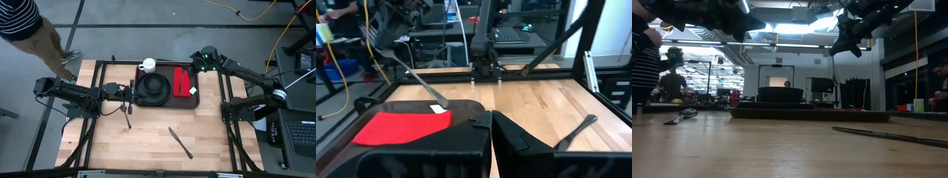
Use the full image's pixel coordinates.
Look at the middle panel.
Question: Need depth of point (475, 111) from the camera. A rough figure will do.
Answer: About 0.48 meters

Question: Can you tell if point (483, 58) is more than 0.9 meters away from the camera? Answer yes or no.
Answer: No

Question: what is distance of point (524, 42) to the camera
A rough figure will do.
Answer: About 0.91 meters

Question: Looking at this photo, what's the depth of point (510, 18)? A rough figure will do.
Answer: About 3.61 meters

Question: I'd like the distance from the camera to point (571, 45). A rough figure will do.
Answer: About 2.66 meters

